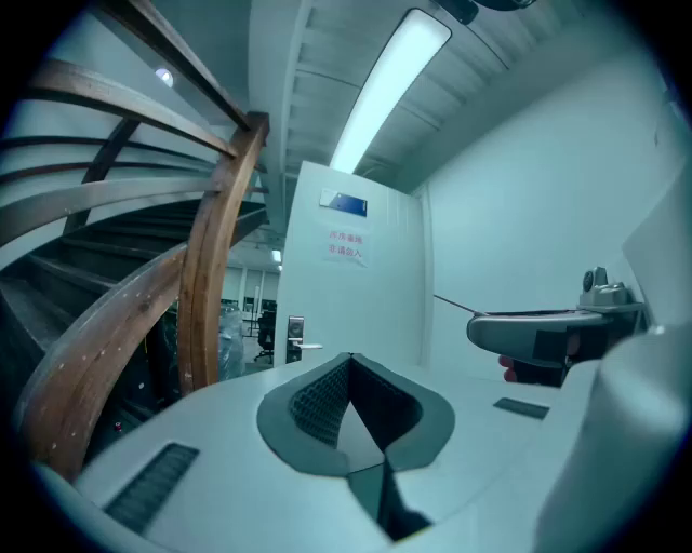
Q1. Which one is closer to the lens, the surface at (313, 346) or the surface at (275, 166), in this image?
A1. the surface at (313, 346)

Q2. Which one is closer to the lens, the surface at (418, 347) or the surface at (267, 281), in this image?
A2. the surface at (418, 347)

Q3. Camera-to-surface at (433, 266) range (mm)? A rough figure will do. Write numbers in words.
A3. nine hundred fifty-one millimetres

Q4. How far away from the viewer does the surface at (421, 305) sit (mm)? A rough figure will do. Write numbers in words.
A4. nine hundred seventy millimetres

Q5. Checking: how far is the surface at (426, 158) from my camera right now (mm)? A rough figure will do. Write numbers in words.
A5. one thousand forty-six millimetres

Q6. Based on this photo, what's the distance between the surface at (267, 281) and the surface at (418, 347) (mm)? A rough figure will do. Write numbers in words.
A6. three thousand eight hundred thirty-one millimetres

